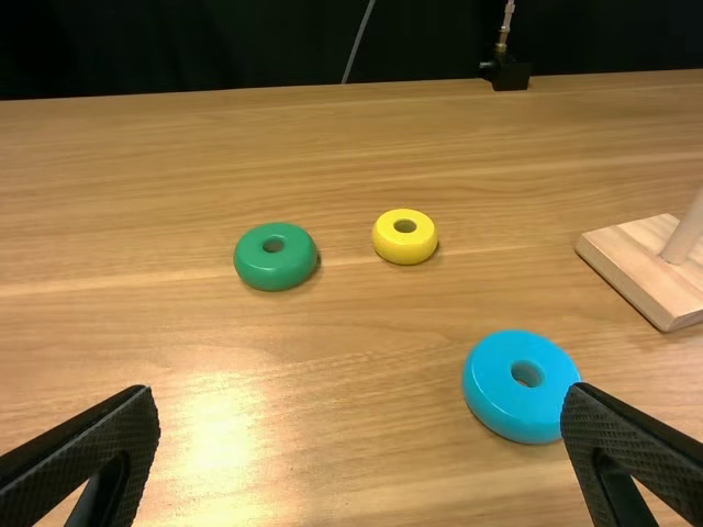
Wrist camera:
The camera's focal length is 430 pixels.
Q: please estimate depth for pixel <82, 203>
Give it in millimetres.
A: 371mm or so.
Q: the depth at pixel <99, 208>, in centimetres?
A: Approximately 36.7cm.
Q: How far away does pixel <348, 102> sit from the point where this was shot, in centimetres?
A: Around 53.2cm.
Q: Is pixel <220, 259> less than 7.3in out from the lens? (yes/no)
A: no
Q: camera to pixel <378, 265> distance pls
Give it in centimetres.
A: Roughly 31.3cm from the viewpoint.
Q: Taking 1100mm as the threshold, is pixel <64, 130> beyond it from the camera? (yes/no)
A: no
